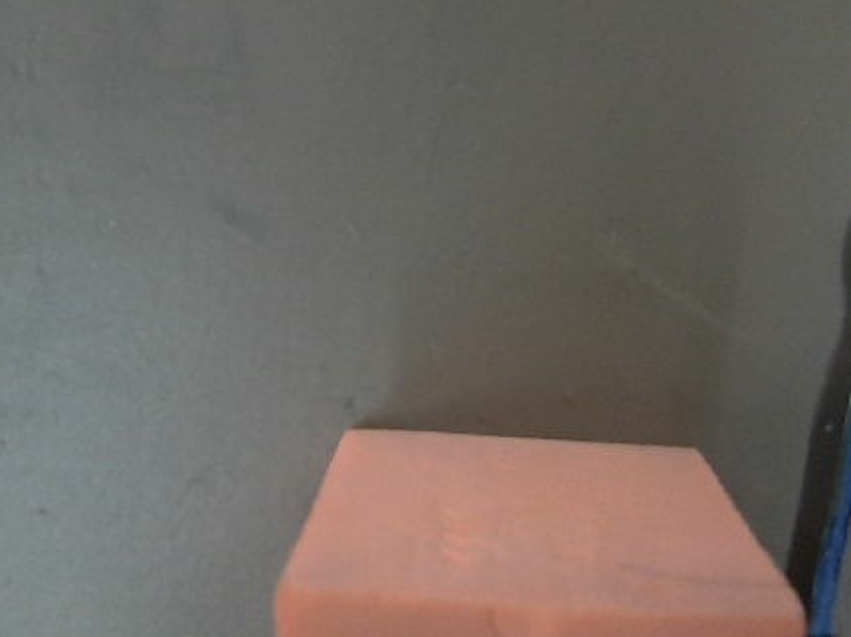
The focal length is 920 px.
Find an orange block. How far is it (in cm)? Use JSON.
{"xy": [525, 622], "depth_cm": 10.4}
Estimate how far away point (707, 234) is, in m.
0.154
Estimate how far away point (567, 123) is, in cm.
15.1
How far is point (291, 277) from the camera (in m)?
0.158
